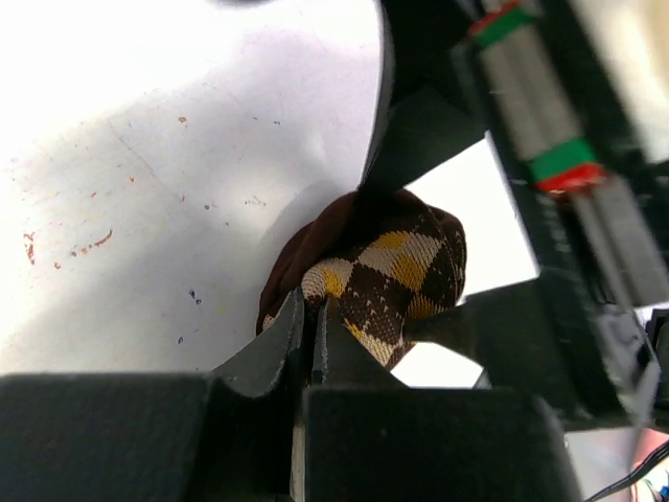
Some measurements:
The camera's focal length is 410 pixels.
Input: Next, the distance between point <475, 333> and point <35, 23>. (Unit: cm) Format: JSON
Output: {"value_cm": 14}
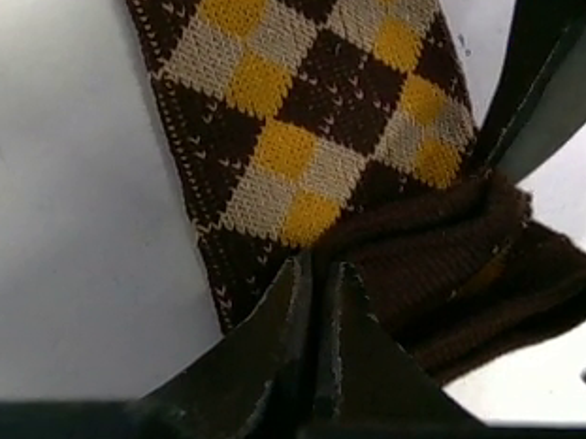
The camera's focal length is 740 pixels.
Input: Next, the distance between point <564, 185> and point <311, 149>. (Unit: cm) Format: JSON
Output: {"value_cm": 10}
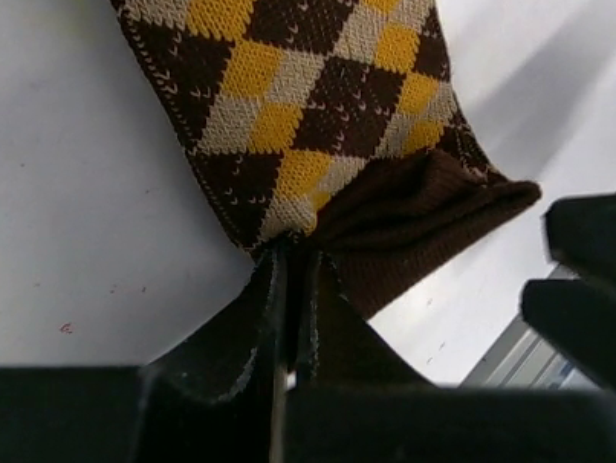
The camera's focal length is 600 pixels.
Input: Next, the distance between point <126, 223> and point <223, 38>. (Unit: cm) Format: JSON
Output: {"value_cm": 4}
